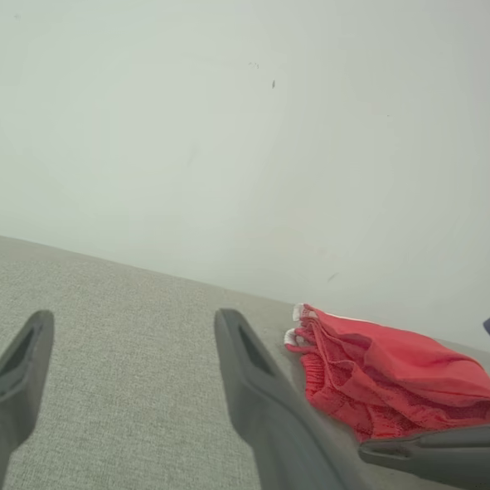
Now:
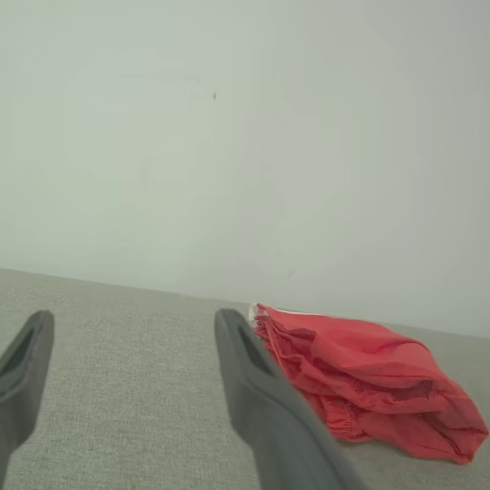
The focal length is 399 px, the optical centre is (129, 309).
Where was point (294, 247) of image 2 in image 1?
[342, 249]
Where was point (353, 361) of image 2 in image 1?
[409, 374]
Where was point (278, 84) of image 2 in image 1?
[346, 76]
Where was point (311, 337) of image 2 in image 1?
[365, 345]
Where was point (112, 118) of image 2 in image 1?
[167, 100]
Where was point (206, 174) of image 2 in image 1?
[258, 165]
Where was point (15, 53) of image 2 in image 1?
[75, 25]
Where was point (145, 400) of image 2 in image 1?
[185, 391]
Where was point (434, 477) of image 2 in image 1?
out of view
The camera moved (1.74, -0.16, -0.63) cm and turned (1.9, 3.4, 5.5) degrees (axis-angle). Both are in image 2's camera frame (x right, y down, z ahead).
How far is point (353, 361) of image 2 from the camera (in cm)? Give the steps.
Same point in image 1: (409, 374)
Lens distortion: too large to triangulate
Depth: about 27.4 cm
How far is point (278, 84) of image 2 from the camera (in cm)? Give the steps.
Same point in image 1: (346, 76)
Lens distortion: too large to triangulate
Depth: about 55.1 cm
